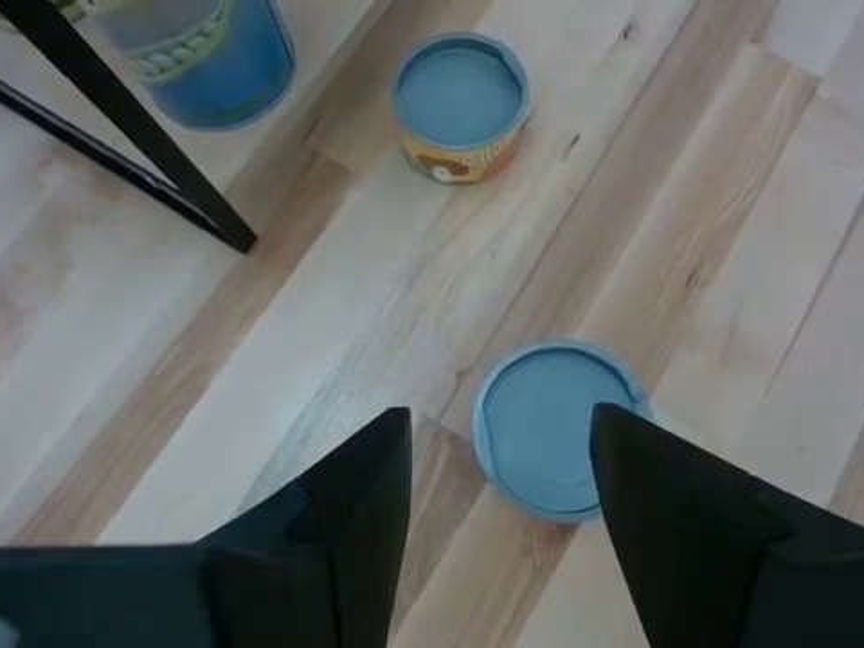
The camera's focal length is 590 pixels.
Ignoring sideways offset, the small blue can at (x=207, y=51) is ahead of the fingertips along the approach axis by 0.137 metres.
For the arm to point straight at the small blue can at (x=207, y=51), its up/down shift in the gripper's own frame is 0.079 metres up.
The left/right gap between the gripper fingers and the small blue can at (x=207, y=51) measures 0.098 metres left.
